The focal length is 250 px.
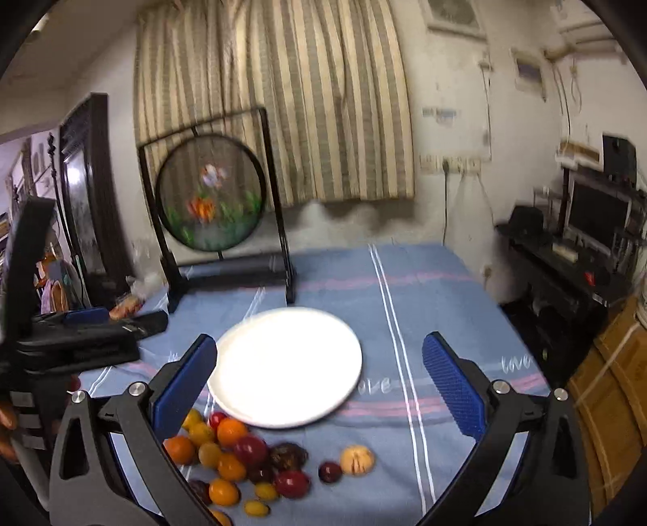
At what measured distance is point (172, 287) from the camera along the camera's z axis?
0.601m

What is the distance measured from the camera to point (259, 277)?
61.6cm

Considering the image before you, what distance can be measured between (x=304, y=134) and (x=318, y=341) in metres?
0.929

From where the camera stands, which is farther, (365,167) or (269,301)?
(365,167)

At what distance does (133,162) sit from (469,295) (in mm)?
1729

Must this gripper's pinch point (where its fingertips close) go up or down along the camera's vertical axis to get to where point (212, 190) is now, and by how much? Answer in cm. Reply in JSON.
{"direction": "up", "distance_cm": 20.7}

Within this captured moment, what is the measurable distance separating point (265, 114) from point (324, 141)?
22.20 inches

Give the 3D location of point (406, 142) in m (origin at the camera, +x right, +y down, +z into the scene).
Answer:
(0.353, -0.501, 0.893)

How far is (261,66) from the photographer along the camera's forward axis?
79.5 centimetres

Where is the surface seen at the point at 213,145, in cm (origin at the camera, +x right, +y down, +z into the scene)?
(-23.9, -26.6, 47.4)

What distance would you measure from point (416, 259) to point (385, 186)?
48.7 centimetres

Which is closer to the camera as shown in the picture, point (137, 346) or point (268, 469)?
point (137, 346)

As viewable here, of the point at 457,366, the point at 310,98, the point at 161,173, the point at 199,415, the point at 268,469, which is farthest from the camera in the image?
the point at 310,98

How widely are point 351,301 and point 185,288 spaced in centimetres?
46.3

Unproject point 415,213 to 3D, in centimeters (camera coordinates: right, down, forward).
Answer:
(46.5, -24.9, 114.3)

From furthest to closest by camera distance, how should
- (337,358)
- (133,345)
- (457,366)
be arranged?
(337,358), (133,345), (457,366)

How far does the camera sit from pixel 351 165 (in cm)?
103.4

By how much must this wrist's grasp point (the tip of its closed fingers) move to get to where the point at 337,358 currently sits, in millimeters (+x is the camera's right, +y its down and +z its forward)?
(27, 120, 264)

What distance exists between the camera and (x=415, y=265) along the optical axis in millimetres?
610

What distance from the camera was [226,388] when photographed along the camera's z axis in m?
0.341

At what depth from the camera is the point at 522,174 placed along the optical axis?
0.954 meters

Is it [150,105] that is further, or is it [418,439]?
[150,105]

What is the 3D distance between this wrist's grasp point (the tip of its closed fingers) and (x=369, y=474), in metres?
0.232

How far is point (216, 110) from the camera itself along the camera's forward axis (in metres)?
0.902

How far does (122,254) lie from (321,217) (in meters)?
1.346

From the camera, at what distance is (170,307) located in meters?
0.572

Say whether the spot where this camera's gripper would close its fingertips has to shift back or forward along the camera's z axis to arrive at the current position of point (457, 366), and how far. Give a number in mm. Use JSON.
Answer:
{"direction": "back", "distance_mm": 51}
